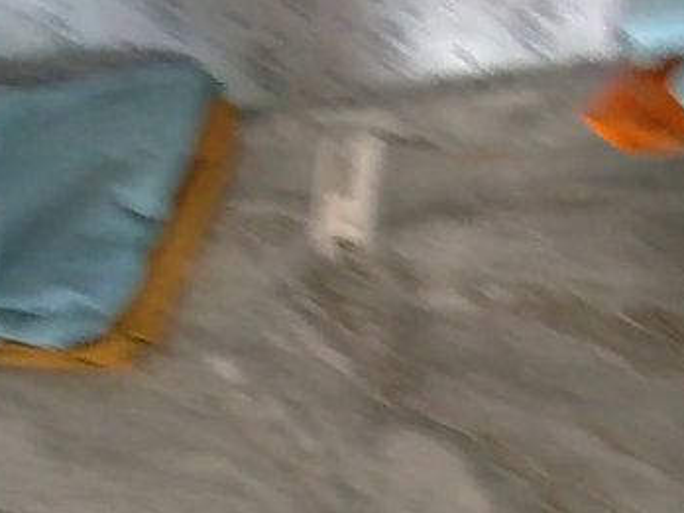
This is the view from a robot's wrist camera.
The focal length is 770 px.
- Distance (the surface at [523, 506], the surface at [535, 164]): 25 cm
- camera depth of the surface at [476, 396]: 43 cm
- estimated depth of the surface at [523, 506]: 38 cm
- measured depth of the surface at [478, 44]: 60 cm
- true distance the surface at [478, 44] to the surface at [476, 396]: 30 cm
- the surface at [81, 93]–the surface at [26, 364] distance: 23 cm
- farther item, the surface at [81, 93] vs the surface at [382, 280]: the surface at [81, 93]
